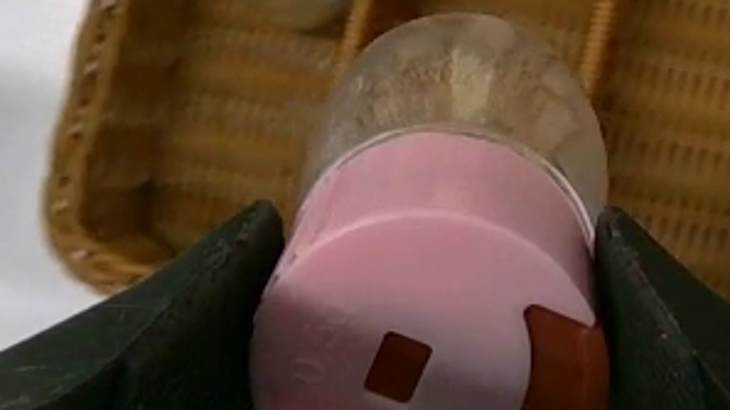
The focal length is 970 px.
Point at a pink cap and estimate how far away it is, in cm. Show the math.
Pixel: (428, 352)
Opposite edges: (256, 331), (598, 331)
Size in pixels = 598 - 256 = 342 px
Real size ~ 4.1 cm
Depth = focal length * real size / size in pixels = 970 * 4.1 / 342 = 11.6 cm
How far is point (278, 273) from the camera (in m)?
0.117
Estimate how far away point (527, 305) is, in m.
0.113
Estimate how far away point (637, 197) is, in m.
0.379
